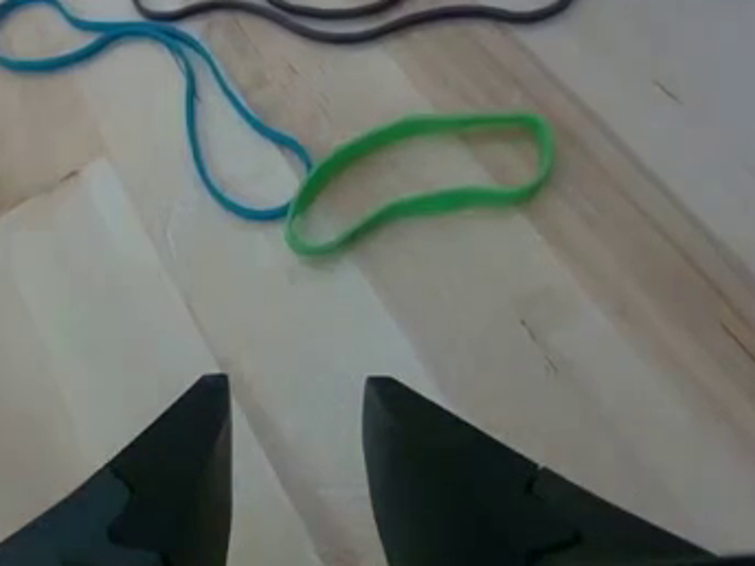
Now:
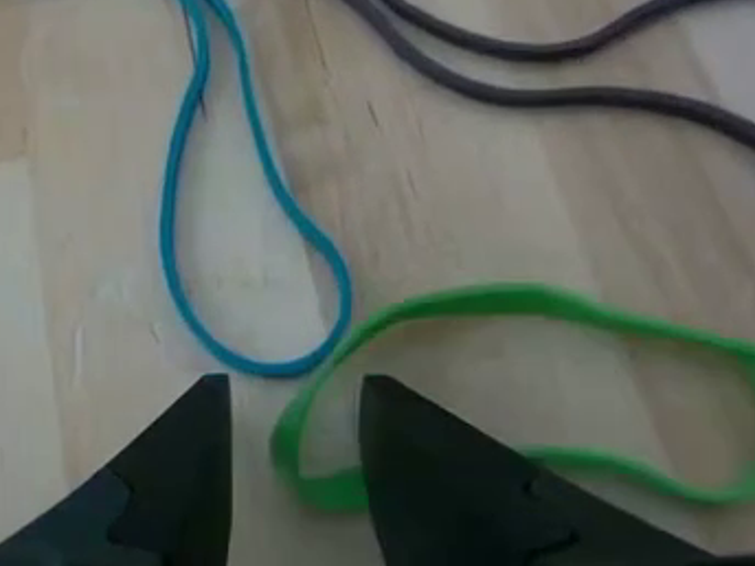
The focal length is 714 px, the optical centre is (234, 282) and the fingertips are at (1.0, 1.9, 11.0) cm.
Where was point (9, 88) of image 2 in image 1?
[81, 123]
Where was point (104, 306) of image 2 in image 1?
[177, 215]
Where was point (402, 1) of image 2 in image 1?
[290, 4]
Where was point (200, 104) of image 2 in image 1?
[195, 95]
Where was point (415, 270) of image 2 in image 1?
[338, 137]
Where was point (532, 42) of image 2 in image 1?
[367, 3]
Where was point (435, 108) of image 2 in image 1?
[326, 55]
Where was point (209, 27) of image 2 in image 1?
[187, 54]
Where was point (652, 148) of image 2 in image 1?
[447, 37]
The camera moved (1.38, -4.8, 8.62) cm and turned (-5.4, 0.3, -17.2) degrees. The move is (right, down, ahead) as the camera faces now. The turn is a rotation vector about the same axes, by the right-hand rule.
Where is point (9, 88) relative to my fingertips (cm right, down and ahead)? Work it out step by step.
Same point in image 1: (81, 123)
Lens distortion: small
Corrected for the turn = (81, 123) rotated by (5.4, -0.3, 17.2) degrees = (138, 11)
Disparity in x = 138 - 9 = 129 px
Pixels from centre = 138 - 234 = -96 px
Depth = (focal length × move right - pixels from centre × move ahead) / disparity = (714 × 1.38 - (-96) × 8.62) / 129 = (985.32 - (-827.52)) / 129 = 1812.84 / 129 = 14.1 cm
Right of the camera = (x - centre x) × depth / focal length = (9 - 234) × 14.1 / 714 = -4.4 cm
Down from the camera = (y - centre y) × depth / focal length = (88 - 282) × 14.1 / 714 = -3.8 cm
From the fingertips = (right, down, depth) - fingertips = (-4.4, -3.8, 14.1) - (1.0, 1.9, 11.0) = (-5.4, -5.7, 3.1) cm
Between the fingers? no
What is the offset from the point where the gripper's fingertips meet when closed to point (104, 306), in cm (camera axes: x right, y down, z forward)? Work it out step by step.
Same point in image 1: (177, 215)
Lens distortion: small
Corrected for the turn = (177, 215) rotated by (5.4, -0.3, 17.2) degrees = (205, 133)
Disparity in y = 133 - 306 = -173 px
Pixels from centre = 133 - 282 = -149 px
Depth = (focal length × move down - pixels from centre × move ahead) / disparity = (714 × (-4.8) - (-149) × 8.62) / (-173) = (-3427.2 - (-1284.38)) / (-173) = -2142.82 / (-173) = 12.4 cm
Right of the camera = (x - centre x) × depth / focal length = (104 - 234) × 12.4 / 714 = -2.3 cm
Down from the camera = (y - centre y) × depth / focal length = (306 - 282) × 12.4 / 714 = 0.4 cm
From the fingertips = (right, down, depth) - fingertips = (-2.3, 0.4, 12.4) - (1.0, 1.9, 11.0) = (-3.3, -1.5, 1.4) cm
Between the fingers? no
